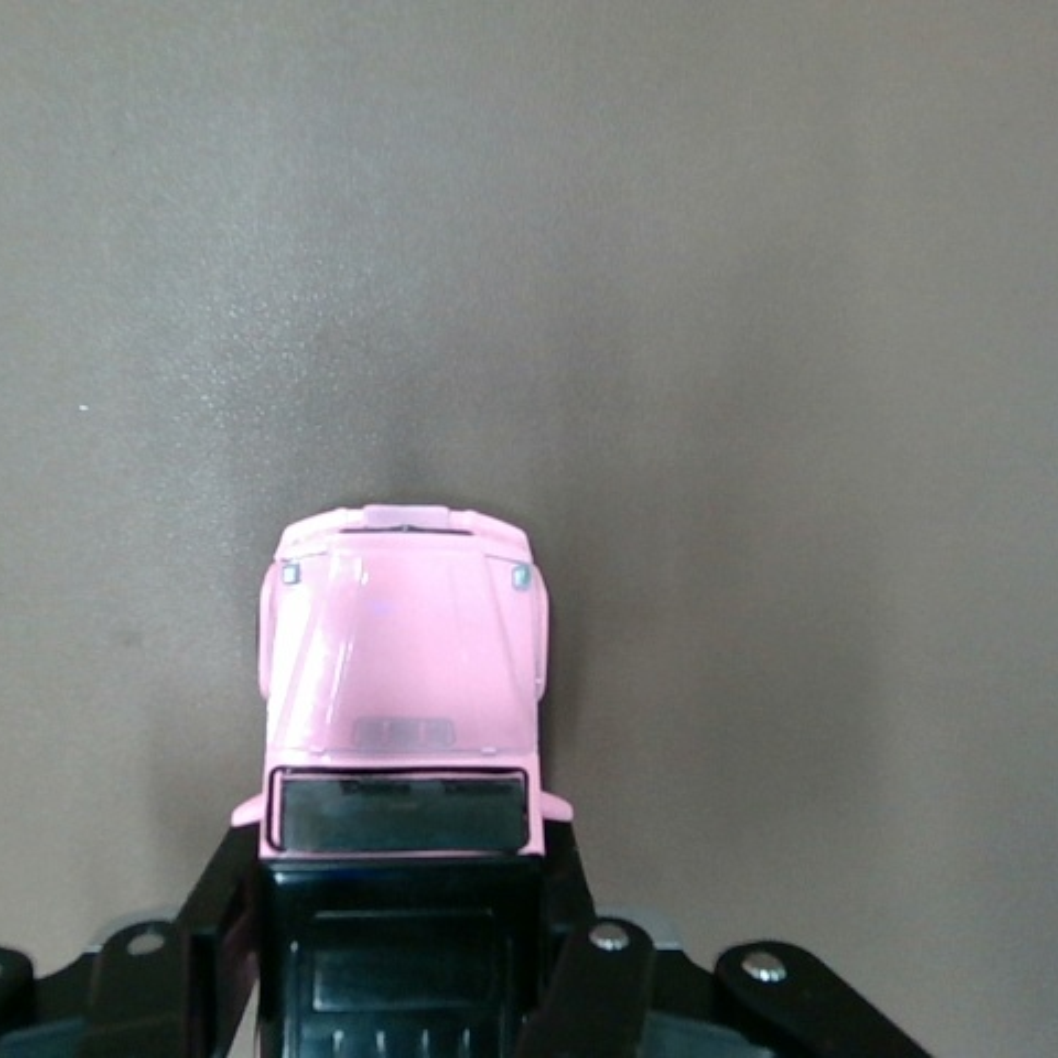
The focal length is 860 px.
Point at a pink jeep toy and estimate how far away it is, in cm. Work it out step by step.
Position in the image: (404, 616)
Edge pixels: (397, 507), (402, 851)
Size in pixels = √((402 - 397)² + (851 - 507)²) = 344 px
Actual size ≈ 5.5 cm
Distance from the camera = focal length × actual size / size in pixels = 860 × 5.5 / 344 = 13.8 cm
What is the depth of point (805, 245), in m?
0.17
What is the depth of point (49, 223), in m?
0.16
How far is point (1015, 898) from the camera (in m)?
0.18
